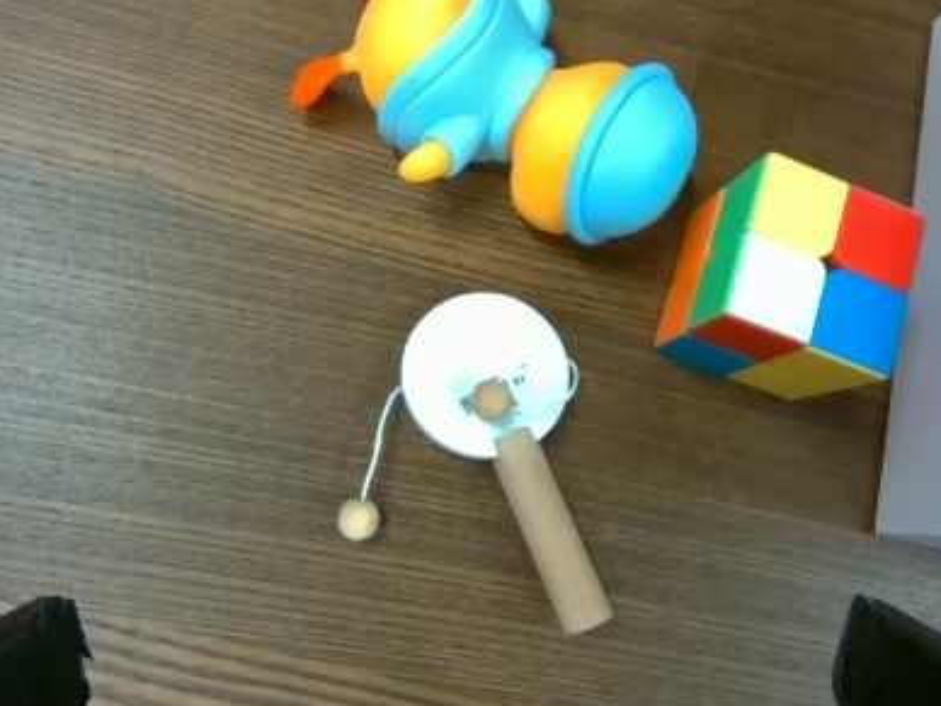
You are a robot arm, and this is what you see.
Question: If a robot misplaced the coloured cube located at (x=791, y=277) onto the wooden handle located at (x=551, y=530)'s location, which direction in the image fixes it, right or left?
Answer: right

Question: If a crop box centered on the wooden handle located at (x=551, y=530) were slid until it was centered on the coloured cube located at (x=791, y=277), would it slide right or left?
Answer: right

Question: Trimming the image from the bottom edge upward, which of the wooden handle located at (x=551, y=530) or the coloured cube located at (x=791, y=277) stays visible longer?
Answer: the coloured cube

